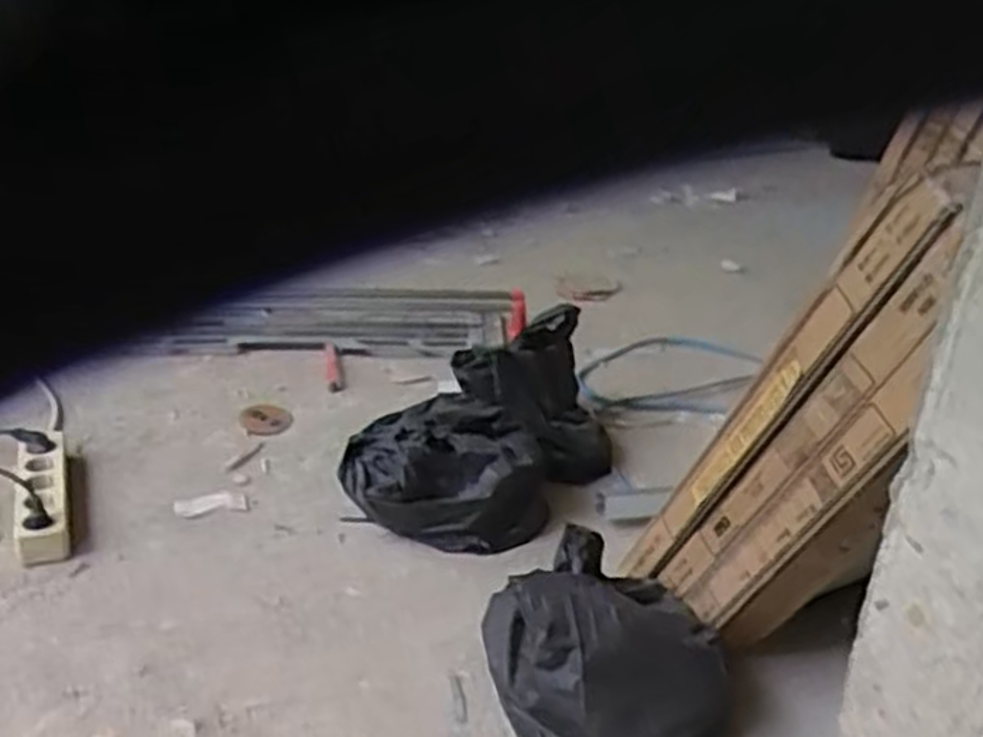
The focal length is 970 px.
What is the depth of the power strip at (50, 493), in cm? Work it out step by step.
Edge pixels: (46, 430), (51, 563)
Physical size ≈ 16.2 cm
Apparent size = sqrt((51 - 46)^2 + (563 - 430)^2) = 133 px
Distance = focal length * physical size / apparent size = 970 * 16.2 / 133 = 118.2 cm
